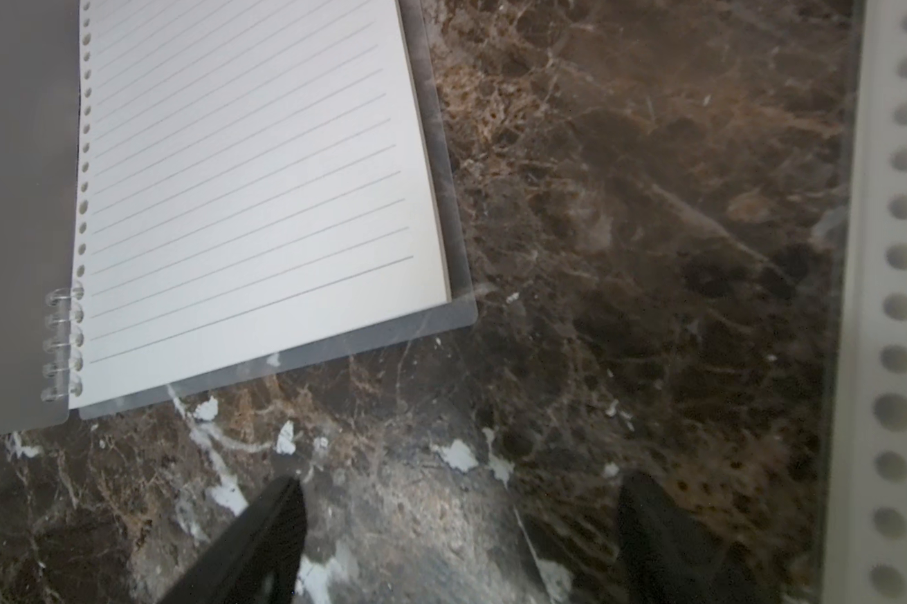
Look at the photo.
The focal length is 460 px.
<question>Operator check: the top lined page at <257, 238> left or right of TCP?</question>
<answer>left</answer>
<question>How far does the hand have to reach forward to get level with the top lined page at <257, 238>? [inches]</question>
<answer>3.5</answer>
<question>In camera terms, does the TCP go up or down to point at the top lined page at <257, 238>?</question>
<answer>up</answer>
